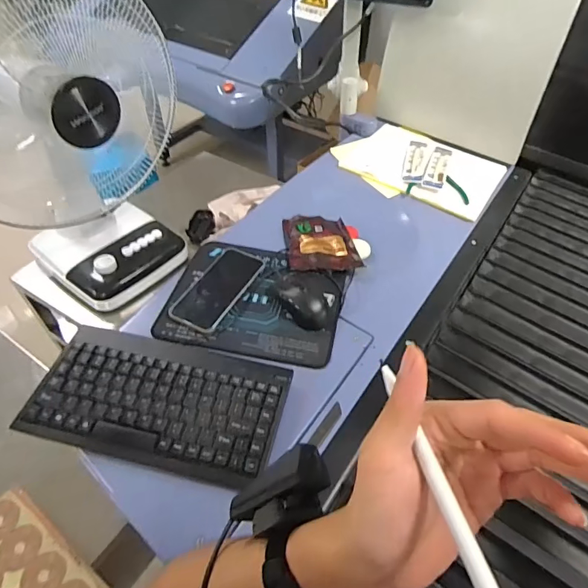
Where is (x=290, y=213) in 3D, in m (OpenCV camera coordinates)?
(-0.003, -0.165, 0.848)

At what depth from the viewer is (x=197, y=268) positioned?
0.71 meters

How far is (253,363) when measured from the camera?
1.917 ft

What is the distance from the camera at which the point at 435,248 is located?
29.98 inches

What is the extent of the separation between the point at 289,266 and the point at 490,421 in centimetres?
51.8

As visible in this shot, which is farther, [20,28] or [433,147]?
[433,147]

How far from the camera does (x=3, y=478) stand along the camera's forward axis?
1.01 m

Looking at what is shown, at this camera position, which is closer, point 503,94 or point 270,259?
point 270,259

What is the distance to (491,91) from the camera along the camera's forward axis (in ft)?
2.81

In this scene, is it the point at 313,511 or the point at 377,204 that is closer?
the point at 313,511

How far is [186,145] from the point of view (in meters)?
2.64

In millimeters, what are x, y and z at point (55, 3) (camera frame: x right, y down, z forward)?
(-406, -502, 731)

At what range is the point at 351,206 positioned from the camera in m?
0.84

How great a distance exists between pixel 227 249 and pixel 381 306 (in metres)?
0.27

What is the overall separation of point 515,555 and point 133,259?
910mm

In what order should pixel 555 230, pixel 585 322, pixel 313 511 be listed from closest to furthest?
pixel 313 511 < pixel 585 322 < pixel 555 230

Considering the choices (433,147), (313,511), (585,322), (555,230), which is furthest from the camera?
(433,147)

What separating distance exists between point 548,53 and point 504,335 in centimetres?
57.5

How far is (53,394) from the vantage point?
1.801 ft

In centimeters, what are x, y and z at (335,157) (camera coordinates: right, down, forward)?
(9.8, -30.8, 93.4)

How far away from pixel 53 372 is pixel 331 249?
1.430 ft

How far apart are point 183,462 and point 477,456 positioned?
357 mm

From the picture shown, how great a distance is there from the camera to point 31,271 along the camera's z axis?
3.507 ft
